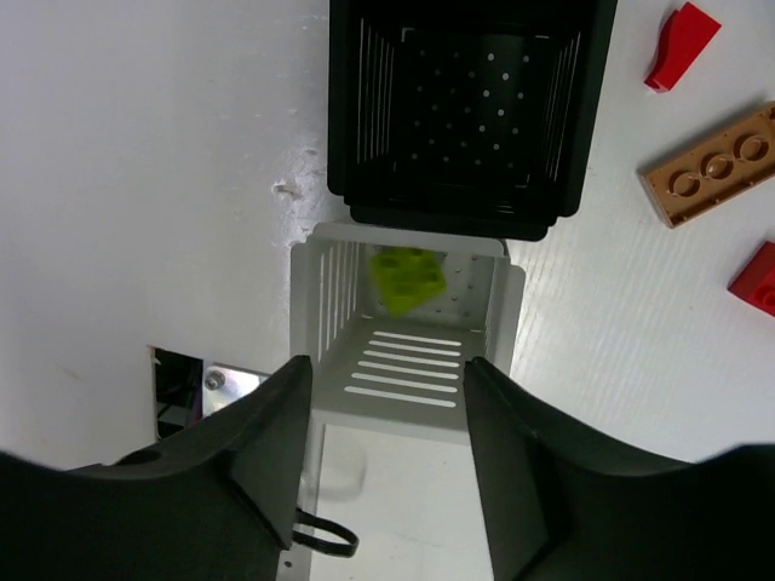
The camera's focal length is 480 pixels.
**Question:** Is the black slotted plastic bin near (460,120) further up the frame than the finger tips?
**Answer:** Yes.

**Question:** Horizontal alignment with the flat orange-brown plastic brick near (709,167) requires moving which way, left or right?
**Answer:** Confirmed: right.

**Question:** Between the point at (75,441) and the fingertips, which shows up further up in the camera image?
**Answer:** In the camera image, the fingertips appear further up.

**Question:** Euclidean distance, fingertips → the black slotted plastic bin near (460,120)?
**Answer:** The black slotted plastic bin near (460,120) is 15.6 centimetres away.

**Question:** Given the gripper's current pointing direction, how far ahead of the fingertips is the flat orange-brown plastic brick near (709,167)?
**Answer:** The flat orange-brown plastic brick near (709,167) is 11.8 centimetres ahead.

